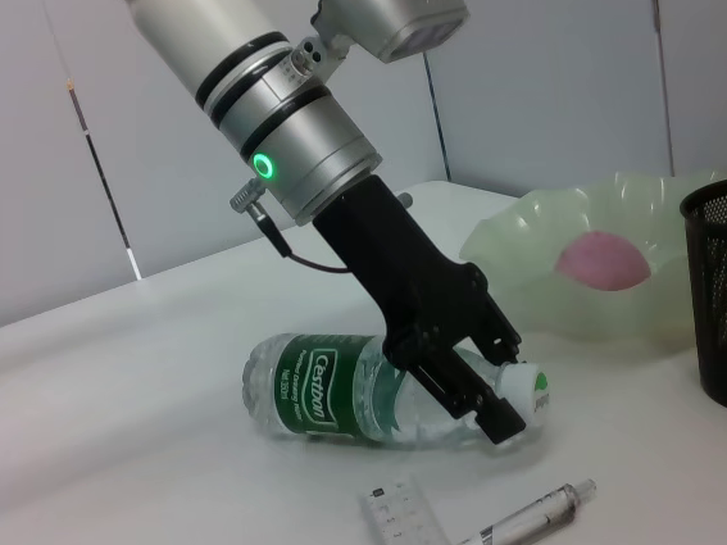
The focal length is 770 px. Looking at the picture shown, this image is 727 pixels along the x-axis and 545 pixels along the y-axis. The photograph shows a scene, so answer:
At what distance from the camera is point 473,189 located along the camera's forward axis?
0.912m

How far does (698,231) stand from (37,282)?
2.278ft

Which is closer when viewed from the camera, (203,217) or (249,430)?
(249,430)

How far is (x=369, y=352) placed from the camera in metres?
0.427

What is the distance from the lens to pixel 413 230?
1.204 ft

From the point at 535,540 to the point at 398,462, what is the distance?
0.330 ft

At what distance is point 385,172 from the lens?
0.972 meters

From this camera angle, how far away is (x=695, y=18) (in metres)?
0.549

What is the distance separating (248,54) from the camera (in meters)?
0.359

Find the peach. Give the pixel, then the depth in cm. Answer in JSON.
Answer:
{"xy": [601, 260], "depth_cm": 51.0}

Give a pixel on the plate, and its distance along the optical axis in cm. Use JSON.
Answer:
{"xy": [536, 241], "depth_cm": 60.7}

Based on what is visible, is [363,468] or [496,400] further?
[363,468]

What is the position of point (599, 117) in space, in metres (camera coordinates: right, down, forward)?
(0.210, -0.138, 0.686)

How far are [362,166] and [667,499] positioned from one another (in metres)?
0.205

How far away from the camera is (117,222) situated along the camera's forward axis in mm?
864

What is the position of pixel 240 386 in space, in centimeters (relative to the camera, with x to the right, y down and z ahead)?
(-8.8, 8.1, 55.9)

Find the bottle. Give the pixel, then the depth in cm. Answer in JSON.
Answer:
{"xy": [355, 389], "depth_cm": 41.7}

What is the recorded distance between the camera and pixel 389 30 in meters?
0.337

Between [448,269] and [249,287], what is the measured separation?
16.57 inches

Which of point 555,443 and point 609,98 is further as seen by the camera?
point 609,98
